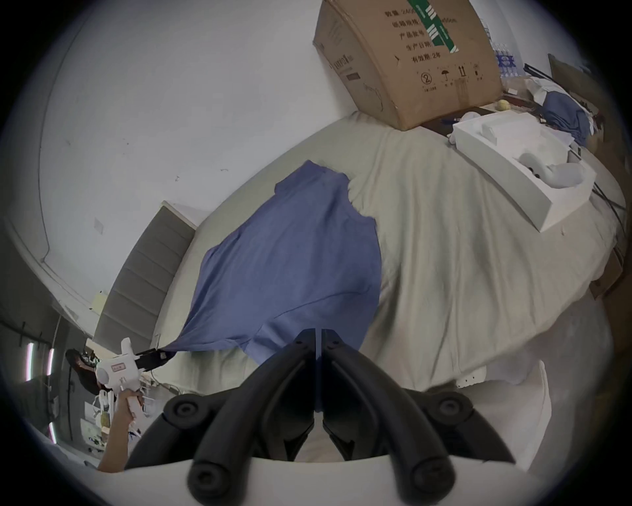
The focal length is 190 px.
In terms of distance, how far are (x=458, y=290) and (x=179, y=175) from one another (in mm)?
1585

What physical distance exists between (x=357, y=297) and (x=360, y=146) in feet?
1.677

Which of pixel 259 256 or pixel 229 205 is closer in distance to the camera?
pixel 259 256

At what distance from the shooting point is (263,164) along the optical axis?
1110 millimetres

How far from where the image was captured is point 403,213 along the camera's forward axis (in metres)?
0.303

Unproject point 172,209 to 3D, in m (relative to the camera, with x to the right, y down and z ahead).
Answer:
(-1.174, -0.361, 1.226)

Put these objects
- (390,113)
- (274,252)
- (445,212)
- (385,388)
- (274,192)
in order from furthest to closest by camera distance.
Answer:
1. (274,192)
2. (390,113)
3. (274,252)
4. (445,212)
5. (385,388)

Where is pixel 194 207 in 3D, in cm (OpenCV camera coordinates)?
(-97.9, -36.9, 127.8)

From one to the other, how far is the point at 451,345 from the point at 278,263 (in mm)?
345

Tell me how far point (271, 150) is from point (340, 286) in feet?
3.543

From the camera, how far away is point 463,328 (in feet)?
0.533

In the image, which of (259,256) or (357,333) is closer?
(357,333)

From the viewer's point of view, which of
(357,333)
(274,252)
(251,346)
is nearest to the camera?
(357,333)

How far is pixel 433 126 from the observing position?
1.328ft

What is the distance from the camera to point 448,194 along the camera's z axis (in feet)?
0.882

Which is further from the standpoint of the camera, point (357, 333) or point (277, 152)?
point (277, 152)

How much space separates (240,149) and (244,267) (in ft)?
3.049

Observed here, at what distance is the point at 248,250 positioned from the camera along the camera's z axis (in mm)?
514

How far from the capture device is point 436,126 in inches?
15.69

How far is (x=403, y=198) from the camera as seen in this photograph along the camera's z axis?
12.66 inches

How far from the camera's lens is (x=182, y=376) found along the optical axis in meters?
0.387

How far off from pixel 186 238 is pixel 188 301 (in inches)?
34.26

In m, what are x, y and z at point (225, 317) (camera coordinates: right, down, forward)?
(-0.207, 0.149, 0.386)
